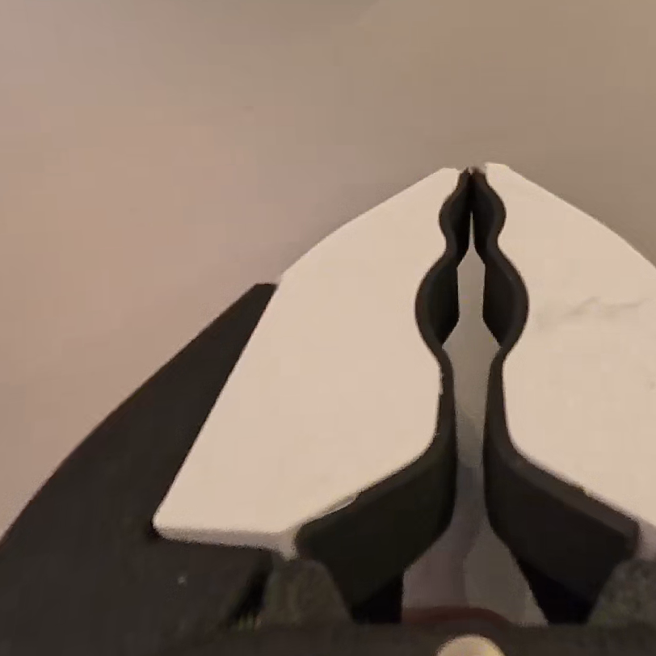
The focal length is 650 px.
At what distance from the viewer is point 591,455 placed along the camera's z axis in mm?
68

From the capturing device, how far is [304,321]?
92mm

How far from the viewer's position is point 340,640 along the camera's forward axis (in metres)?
0.057

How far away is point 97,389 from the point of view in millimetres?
180

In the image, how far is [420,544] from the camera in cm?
7.8

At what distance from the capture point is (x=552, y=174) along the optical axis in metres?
0.159

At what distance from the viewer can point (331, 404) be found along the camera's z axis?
3.15 inches
